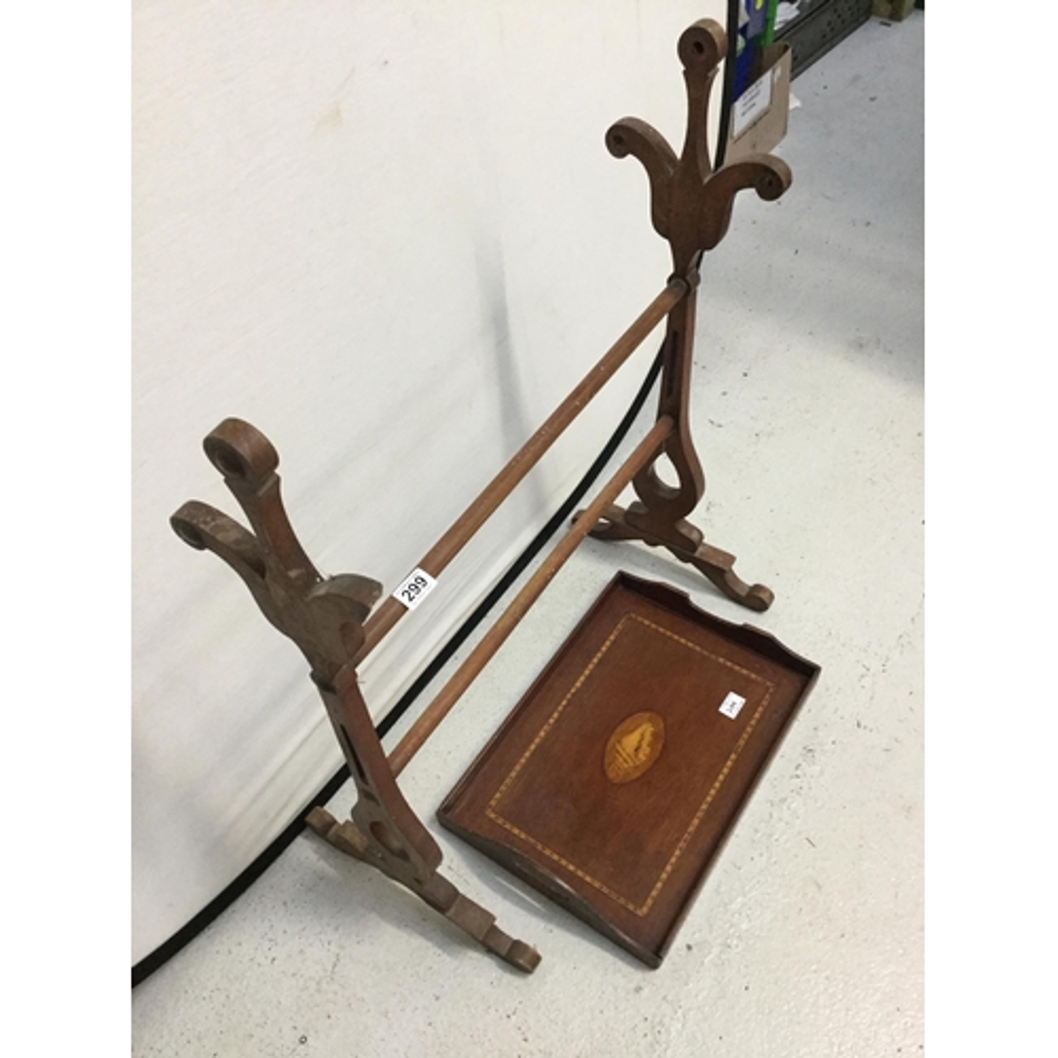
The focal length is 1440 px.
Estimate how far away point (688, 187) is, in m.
1.64
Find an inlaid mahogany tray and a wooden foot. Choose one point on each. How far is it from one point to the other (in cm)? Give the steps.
Inlaid mahogany tray: at (633, 760), depth: about 190.6 cm
Wooden foot: at (428, 891), depth: about 174.0 cm
Difference across the image: about 29.1 cm
Depth difference = 190.6 - 174.0 = 16.6 cm
Straight-line distance = sqrt(difference across the image^2 + depth difference^2) = sqrt(29.1^2 + 16.6^2) = 33.5 cm
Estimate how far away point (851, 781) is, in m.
1.90
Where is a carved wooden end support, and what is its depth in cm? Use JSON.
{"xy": [686, 235], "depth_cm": 169.4}
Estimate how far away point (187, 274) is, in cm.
140.0
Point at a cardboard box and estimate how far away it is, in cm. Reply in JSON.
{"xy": [762, 106], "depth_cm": 269.0}
